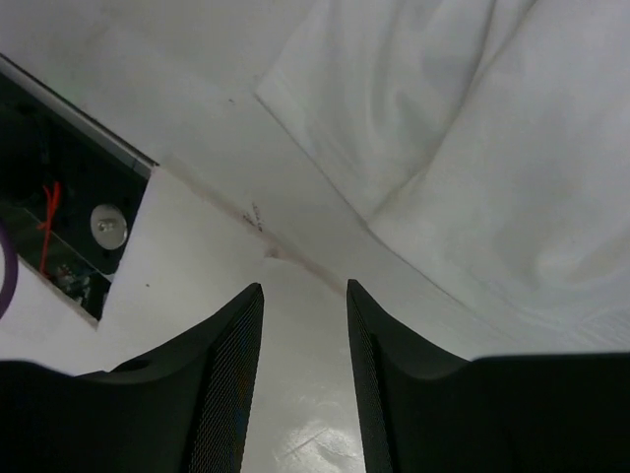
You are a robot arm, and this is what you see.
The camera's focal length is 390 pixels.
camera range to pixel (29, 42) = 251 millimeters.
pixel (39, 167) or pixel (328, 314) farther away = Pixel (39, 167).
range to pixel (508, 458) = 30 millimeters.
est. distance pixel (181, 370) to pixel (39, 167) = 243 millimeters.
